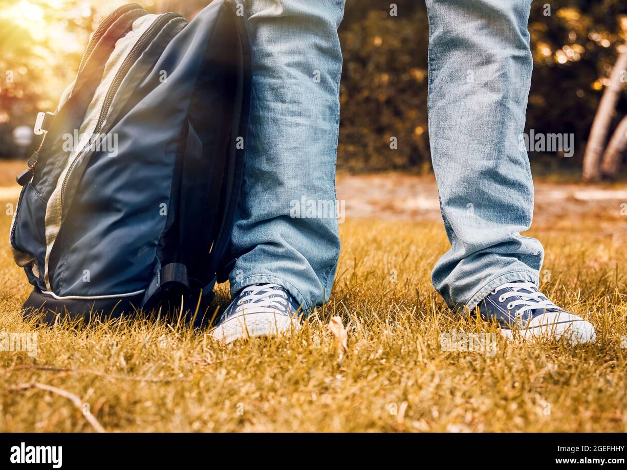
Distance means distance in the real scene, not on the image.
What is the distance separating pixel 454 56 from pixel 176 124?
0.76 m

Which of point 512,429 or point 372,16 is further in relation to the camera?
point 372,16

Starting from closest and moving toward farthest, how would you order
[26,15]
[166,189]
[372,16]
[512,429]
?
[512,429]
[166,189]
[26,15]
[372,16]

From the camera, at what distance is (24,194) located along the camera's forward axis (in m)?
1.34

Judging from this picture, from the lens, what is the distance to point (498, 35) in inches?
53.3

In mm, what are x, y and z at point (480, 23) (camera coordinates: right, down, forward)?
(435, -551, 1353)

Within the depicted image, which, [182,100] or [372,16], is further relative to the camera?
[372,16]

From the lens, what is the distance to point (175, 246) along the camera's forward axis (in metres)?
1.34

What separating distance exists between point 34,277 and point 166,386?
24.2 inches

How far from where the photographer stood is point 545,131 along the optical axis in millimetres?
8242

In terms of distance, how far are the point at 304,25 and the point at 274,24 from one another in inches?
3.2

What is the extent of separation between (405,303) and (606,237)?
2.70m

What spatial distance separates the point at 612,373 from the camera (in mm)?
1016

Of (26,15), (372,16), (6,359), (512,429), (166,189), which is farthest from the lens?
(372,16)

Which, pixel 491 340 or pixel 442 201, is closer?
pixel 491 340

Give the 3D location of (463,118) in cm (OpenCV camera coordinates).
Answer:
(40, -31, 139)

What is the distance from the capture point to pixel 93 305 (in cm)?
122

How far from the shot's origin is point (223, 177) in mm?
1413

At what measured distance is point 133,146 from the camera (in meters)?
1.23

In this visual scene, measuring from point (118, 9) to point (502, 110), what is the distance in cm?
108

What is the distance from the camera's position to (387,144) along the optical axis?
782 centimetres

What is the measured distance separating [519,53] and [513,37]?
4 centimetres

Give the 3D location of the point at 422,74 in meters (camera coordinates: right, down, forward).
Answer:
(1.52, -2.24, 7.29)
